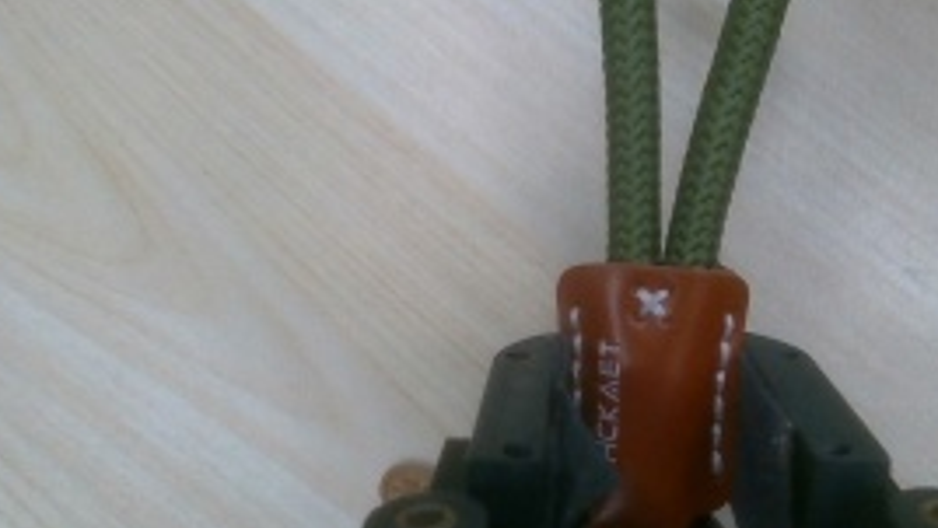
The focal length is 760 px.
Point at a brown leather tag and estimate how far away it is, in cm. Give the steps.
Location: (652, 319)
Edges: (579, 402), (736, 411)
Size in pixels = √((736 − 579)² + (411 − 402)²) = 157 px
True size ≈ 1.8 cm
Depth = focal length × true size / size in pixels = 760 × 1.8 / 157 = 8.7 cm
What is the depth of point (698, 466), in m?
0.088
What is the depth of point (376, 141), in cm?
13.5
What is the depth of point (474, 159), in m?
0.134
